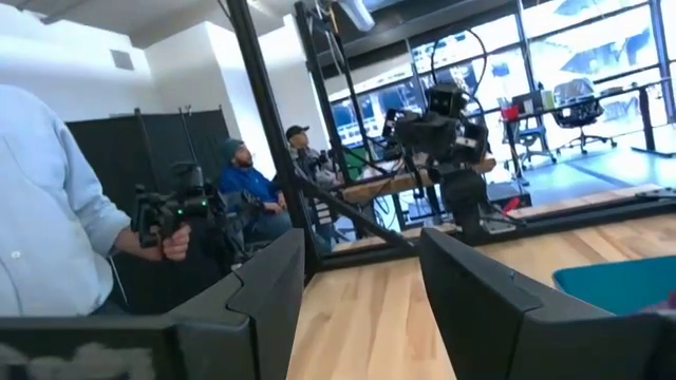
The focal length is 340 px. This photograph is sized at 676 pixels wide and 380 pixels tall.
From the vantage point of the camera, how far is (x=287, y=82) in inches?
153.07

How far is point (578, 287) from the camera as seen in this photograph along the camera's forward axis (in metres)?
0.41

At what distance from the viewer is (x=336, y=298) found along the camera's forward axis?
0.66 metres

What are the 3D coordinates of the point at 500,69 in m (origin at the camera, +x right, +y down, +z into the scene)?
(1.876, -1.384, 3.917)

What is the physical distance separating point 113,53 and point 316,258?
371.4cm

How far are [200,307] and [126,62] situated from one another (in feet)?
14.04

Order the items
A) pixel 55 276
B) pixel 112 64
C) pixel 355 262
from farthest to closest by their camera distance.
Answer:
pixel 112 64 → pixel 355 262 → pixel 55 276

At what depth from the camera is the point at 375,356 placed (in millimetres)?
461

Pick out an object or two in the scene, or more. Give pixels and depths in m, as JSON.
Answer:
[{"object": "table", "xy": [354, 306], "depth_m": 0.610}]

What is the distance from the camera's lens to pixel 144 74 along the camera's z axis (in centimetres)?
367.9

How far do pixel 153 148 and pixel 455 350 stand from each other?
3.15m

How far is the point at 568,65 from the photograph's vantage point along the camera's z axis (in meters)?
3.75

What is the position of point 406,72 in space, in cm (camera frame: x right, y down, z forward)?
(83.9, -141.8, 414.0)

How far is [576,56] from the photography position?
3721mm

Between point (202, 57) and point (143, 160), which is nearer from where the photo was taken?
point (143, 160)

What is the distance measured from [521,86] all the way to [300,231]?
14.759 ft

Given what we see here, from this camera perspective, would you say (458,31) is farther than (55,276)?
Yes

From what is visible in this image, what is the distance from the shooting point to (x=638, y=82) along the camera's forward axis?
142.87 inches
